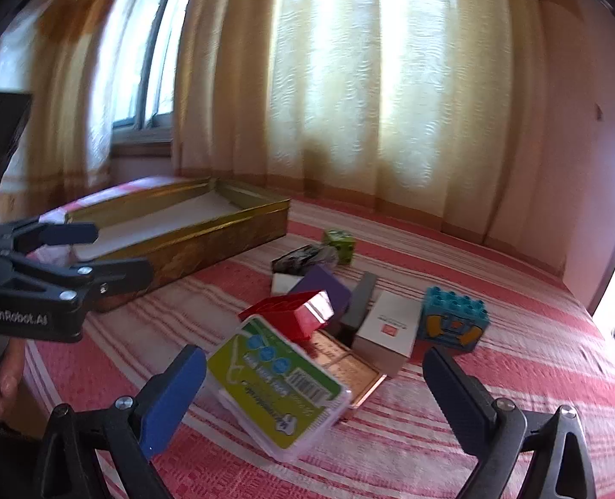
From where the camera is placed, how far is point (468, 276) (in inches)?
13.41

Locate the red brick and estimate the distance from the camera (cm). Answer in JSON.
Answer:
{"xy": [294, 315], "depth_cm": 14.9}

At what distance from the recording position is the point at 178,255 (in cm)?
23.5

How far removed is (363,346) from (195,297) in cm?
15.3

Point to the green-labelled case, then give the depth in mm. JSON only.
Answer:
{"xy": [277, 396], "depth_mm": 113}

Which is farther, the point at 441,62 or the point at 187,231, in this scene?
the point at 441,62

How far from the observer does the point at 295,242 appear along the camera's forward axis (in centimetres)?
35.9

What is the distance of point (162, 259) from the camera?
22.1 cm

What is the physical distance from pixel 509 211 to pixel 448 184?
147 millimetres

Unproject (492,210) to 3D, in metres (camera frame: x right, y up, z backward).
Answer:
(0.385, 0.091, -0.448)

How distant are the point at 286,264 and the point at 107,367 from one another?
185 millimetres

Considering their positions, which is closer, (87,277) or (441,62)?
(87,277)

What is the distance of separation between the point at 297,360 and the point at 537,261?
2.057ft

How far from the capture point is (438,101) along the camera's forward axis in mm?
397

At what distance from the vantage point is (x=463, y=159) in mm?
447

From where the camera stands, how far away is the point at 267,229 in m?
0.338

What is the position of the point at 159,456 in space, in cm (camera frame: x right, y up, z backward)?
(-8.1, -10.9, -9.0)

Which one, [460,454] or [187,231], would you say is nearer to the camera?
[460,454]

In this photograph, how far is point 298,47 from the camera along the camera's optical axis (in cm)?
43.8
